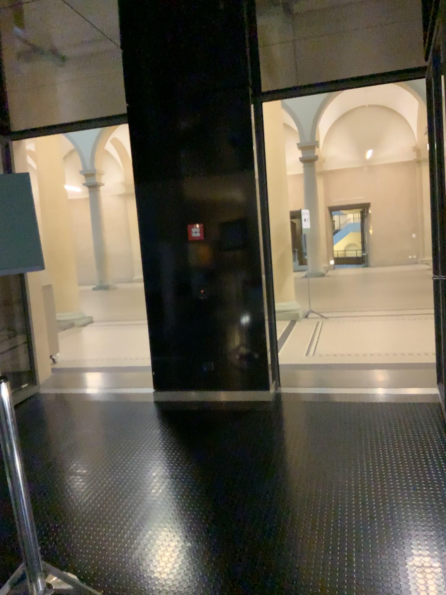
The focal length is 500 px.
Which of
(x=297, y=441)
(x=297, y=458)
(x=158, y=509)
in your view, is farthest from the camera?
(x=297, y=441)

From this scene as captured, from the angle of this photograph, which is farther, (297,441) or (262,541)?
(297,441)

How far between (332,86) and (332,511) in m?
3.32

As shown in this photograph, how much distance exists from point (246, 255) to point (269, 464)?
5.70ft

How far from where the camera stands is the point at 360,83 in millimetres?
4098

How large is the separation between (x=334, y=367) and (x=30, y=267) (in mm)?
3523

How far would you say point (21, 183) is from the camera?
2.07 meters

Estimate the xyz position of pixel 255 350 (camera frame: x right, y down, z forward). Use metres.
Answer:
(0.28, 0.51, 4.23)

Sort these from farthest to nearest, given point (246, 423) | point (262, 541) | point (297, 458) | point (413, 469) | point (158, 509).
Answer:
point (246, 423) > point (297, 458) > point (413, 469) > point (158, 509) > point (262, 541)

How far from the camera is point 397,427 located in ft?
11.5

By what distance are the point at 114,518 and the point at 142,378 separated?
2279mm

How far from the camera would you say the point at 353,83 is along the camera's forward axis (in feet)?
13.5

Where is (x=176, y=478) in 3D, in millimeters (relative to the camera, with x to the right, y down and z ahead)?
(-277, 1144, 3033)

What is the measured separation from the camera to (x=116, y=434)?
375 centimetres

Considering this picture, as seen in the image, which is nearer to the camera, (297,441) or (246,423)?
(297,441)

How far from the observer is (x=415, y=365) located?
463 cm

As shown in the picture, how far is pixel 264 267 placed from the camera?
4133mm

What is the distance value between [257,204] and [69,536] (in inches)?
111

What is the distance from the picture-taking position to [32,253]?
2.12m

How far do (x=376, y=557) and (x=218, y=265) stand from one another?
8.35 ft

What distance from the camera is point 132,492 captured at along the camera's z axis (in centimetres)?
291

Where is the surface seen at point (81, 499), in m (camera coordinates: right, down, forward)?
(-0.81, 1.20, 2.87)
